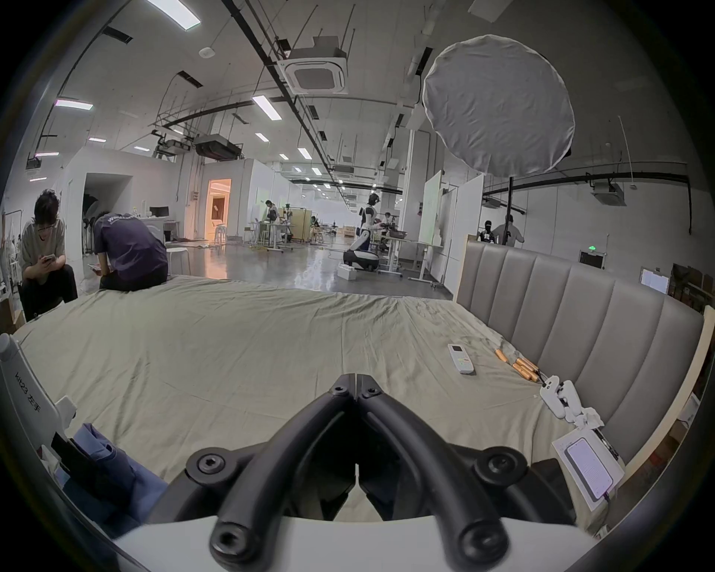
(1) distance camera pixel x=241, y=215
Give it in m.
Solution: 6.149 m.
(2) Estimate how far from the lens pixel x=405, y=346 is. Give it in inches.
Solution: 24.1 in.
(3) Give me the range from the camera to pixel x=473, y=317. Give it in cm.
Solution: 86.1 cm.
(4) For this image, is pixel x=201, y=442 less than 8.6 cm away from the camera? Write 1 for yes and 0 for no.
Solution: 0
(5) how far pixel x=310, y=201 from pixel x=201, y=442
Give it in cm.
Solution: 763.1 cm.
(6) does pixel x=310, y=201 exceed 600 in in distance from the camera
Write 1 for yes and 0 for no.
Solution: 0
